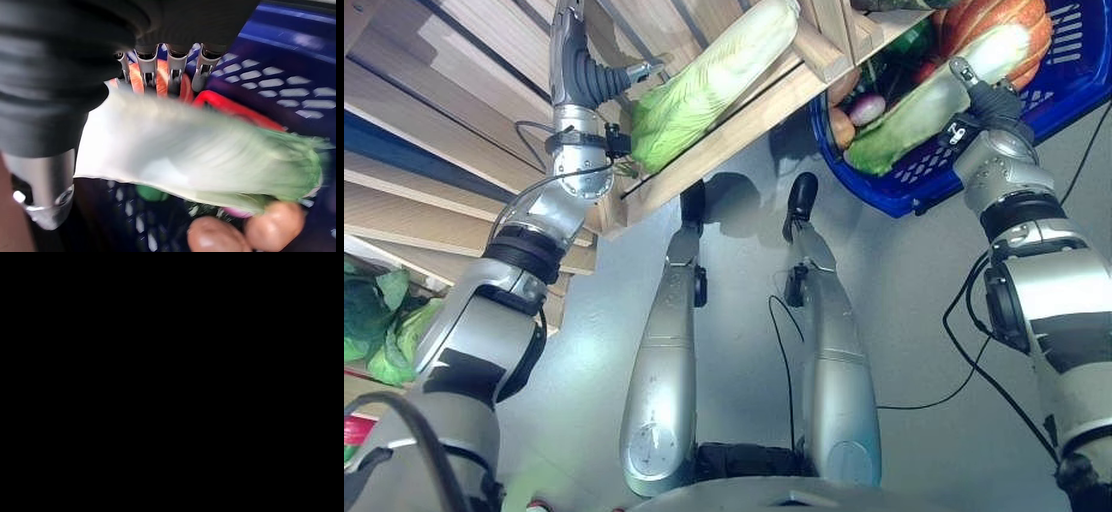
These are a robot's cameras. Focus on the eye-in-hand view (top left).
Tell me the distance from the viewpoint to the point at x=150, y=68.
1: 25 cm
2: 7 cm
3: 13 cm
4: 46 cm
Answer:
3
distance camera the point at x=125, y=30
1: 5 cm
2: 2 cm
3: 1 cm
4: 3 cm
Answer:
1
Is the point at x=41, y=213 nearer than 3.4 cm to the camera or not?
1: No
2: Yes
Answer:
1
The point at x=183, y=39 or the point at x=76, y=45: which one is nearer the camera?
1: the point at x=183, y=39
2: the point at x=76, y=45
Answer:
2
